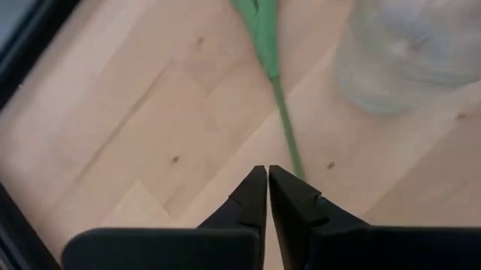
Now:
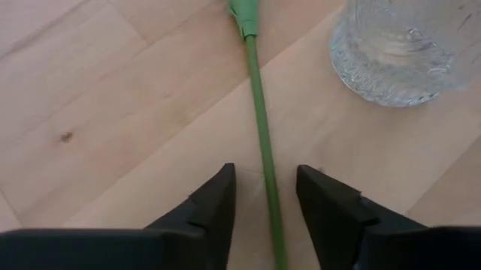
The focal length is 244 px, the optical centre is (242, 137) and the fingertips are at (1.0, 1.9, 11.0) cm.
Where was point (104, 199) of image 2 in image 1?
[203, 196]
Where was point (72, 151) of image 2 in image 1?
[180, 167]
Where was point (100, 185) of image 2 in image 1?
[199, 188]
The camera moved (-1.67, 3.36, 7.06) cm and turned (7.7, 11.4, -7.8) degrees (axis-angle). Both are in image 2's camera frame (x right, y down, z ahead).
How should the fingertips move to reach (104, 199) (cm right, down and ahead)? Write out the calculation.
In image 1: (203, 196)
Lens distortion: small
With the camera's turn undone = (203, 196) rotated by (-7.7, -11.4, 7.8) degrees = (137, 227)
Parallax in x = 137 − 104 = 33 px
Pixels from centre = 137 − 242 = -105 px
Depth = (focal length × move right − pixels from centre × move ahead) ÷ parallax = (244 × (-1.67) − (-105) × 7.06) ÷ 33 = (-407.48 − (-741.3)) ÷ 33 = 333.82 ÷ 33 = 10.1 cm
Right of the camera = (x − centre x) × depth ÷ focal length = (104 − 242) × 10.1 ÷ 244 = -5.7 cm
Down from the camera = (y − centre y) × depth ÷ focal length = (199 − 137) × 10.1 ÷ 244 = 2.6 cm
From the fingertips = (right, down, depth) − fingertips = (-5.7, 2.6, 10.1) − (1.0, 1.9, 11.0) = (-6.7, 0.7, -0.9) cm
Would closing now pinch that exact spot? no
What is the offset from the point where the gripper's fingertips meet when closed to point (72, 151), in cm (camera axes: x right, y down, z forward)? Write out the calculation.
In image 1: (180, 167)
Lens distortion: small
With the camera's turn undone = (180, 167) rotated by (-7.7, -11.4, 7.8) degrees = (116, 192)
Parallax in x = 116 − 72 = 44 px
Pixels from centre = 116 − 242 = -126 px
Depth = (focal length × move right − pixels from centre × move ahead) ÷ parallax = (244 × (-1.67) − (-126) × 7.06) ÷ 44 = (-407.48 − (-889.56)) ÷ 44 = 482.08 ÷ 44 = 11.0 cm
Right of the camera = (x − centre x) × depth ÷ focal length = (72 − 242) × 11.0 ÷ 244 = -7.7 cm
Down from the camera = (y − centre y) × depth ÷ focal length = (151 − 137) × 11.0 ÷ 244 = 0.6 cm
From the fingertips = (right, down, depth) − fingertips = (-7.7, 0.6, 11.0) − (1.0, 1.9, 11.0) = (-8.7, -1.3, 0.0) cm
Would closing now pinch that exact spot? no
